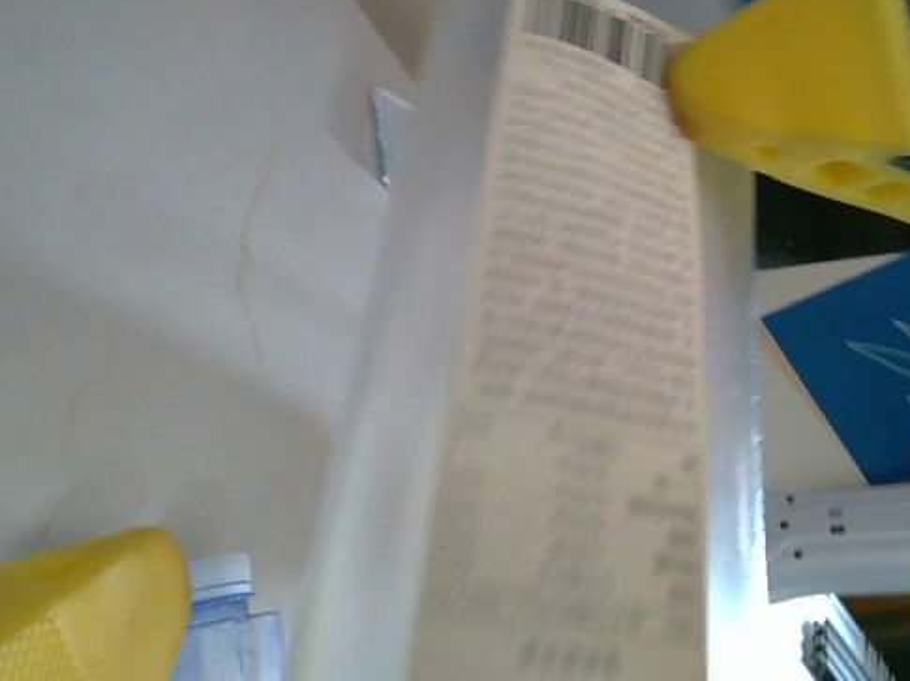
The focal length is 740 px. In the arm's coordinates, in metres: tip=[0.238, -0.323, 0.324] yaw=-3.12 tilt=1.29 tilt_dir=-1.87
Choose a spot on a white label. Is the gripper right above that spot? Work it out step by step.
White label: pixel (588, 404)
Where the gripper would land: (553, 564)
Error right in the picture ≈ -0.009 m, ignoring height (the point only appears right of the landing spot because of the viewpoint)
Error up in the picture ≈ 0.014 m
Picture right, in the arm's axes = (cos(yaw), sin(yaw)) = (cos(-3.12), sin(-3.12)) = (-1.000, -0.022)
Picture up, in the arm's axes = (-sin(yaw), cos(yaw)) = (0.022, -1.000)
Move = error right * picture right + error up * picture up = -0.009 * (-1.000, -0.022) + 0.014 * (0.022, -1.000) = (0.009, -0.014) m
Target = tip + move = (0.238, -0.323) + (0.009, -0.014) = (0.247, -0.337) m
Distance to move = sqrt(0.009^2 + (-0.014)^2) = 0.017 m
Lined up (within 0.02 m)? 0.017 < 0.02, so yes
